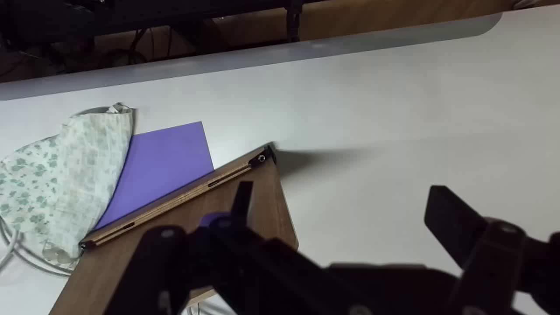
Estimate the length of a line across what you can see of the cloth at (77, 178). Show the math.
True span: about 18.6 cm
Endpoints: (22, 147), (110, 197)
Apparent span = sqrt((110 - 22)^2 + (197 - 147)^2) = 101 px
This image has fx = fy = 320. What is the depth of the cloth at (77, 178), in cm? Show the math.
Depth = focal length * true span / apparent span = 320 * 18.6 / 101 = 58.9 cm
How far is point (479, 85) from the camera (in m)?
0.590
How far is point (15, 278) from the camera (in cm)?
64.3
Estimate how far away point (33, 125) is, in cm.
60.7
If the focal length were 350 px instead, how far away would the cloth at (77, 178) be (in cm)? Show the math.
Depth = focal length * true span / apparent span = 350 * 18.6 / 101 = 64.5 cm
